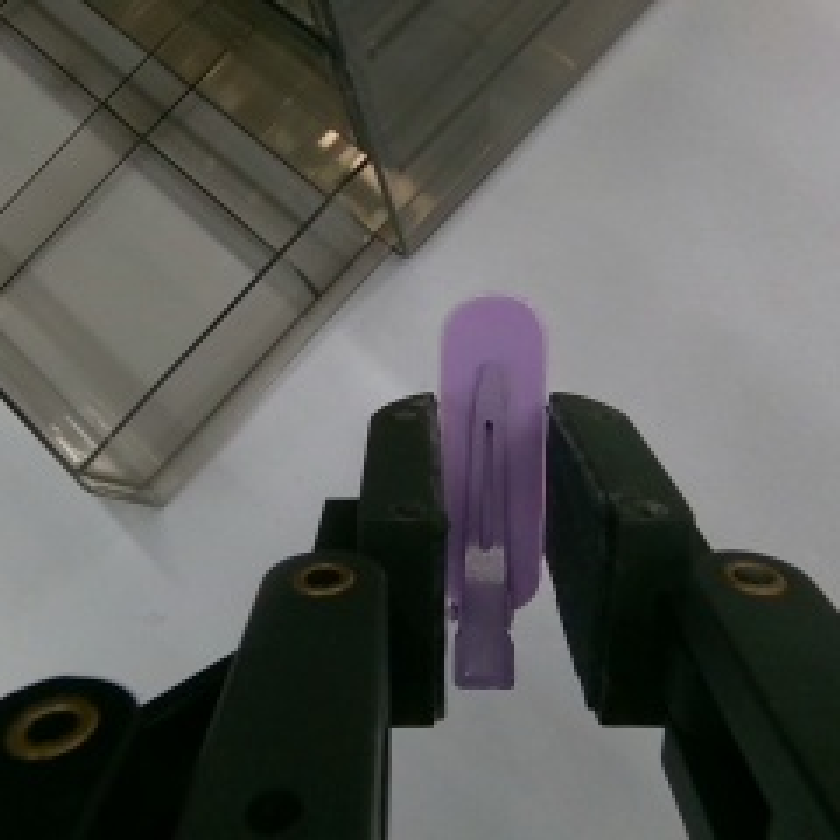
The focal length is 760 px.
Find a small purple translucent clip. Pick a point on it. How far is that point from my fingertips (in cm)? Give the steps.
Where the fingertips would meet: at (492, 463), depth: about 11.2 cm
Small purple translucent clip: at (491, 372), depth: about 9.2 cm
Ahead = object depth - fingertip depth = 9.2 - 11.2 = -2.0 cm
Right of the fingertips: about -0.2 cm
Down from the fingertips: about -1.2 cm
Distance = sqrt(ahead^2 + right^2 + down^2) = sqrt((-2.0)^2 + (-0.2)^2 + (-1.2)^2) = 2.3 cm
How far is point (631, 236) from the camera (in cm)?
18.6
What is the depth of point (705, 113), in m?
0.192
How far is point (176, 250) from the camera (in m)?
0.201
